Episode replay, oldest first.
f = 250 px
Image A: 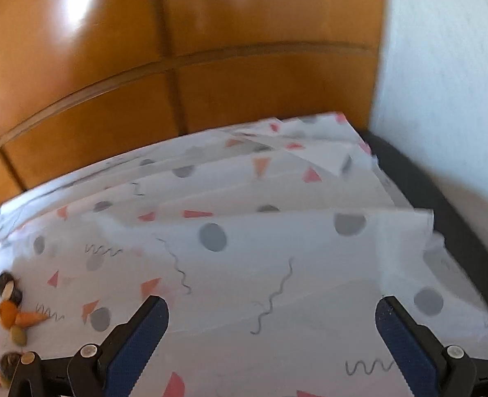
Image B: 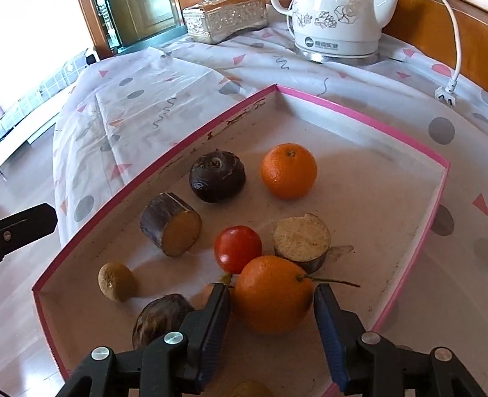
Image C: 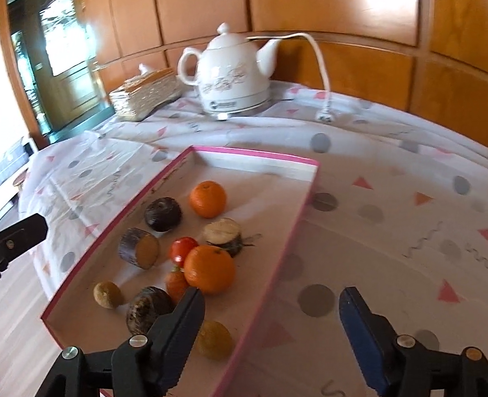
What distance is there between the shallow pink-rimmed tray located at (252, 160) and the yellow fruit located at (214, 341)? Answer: Around 22.9 centimetres.
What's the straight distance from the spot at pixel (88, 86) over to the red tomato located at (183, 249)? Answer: About 449.4 centimetres.
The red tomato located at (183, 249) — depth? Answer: Roughly 22.1 centimetres.
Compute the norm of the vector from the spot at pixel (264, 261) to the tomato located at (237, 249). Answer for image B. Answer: Roughly 2.6 centimetres.
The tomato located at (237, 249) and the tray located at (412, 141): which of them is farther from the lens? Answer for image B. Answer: My answer is the tray.
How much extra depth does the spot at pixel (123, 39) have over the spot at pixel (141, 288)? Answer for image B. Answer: I'd say 303.8 centimetres.
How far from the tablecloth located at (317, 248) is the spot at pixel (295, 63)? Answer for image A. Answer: roughly 32.9 centimetres
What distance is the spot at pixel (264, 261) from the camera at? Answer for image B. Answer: Somewhere near 12.1 centimetres.
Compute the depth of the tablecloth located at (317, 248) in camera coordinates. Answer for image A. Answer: The depth is 23.2 centimetres.
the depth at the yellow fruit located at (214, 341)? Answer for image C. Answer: That's 15.4 centimetres.
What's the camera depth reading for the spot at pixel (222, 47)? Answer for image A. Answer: The camera is 35.6 centimetres from the spot at pixel (222, 47).
